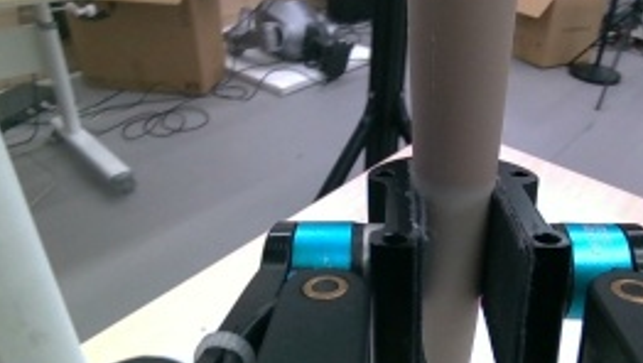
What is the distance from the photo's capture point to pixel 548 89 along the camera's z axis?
8.135 feet

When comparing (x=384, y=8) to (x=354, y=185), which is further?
(x=384, y=8)

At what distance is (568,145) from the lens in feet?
6.583

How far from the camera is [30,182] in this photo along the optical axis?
1789 millimetres

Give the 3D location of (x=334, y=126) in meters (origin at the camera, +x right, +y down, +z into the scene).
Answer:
(0.062, -0.219, 2.132)

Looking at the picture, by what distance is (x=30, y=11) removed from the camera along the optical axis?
5.761ft

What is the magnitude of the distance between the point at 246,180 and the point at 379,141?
487 millimetres

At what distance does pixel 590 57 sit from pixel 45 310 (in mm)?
3074

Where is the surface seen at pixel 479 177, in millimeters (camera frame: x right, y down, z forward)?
(27, -1, 87)

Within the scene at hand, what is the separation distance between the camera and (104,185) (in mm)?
1769

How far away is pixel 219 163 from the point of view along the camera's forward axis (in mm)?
1887

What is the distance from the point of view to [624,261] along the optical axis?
0.242ft

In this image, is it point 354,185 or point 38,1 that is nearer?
point 354,185

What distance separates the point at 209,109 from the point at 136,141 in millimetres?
345

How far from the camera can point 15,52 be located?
5.795 ft

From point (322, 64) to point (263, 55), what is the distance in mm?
314

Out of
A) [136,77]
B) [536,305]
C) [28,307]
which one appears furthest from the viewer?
[136,77]

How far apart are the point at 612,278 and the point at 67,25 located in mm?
2622

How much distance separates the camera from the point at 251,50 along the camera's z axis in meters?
2.635

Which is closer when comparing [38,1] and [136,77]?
[38,1]

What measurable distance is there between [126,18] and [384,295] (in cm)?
234.6

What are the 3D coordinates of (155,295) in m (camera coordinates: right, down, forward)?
(-0.396, 0.278, 1.366)

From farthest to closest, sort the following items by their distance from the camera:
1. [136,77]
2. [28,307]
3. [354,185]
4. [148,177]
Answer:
[136,77], [148,177], [354,185], [28,307]
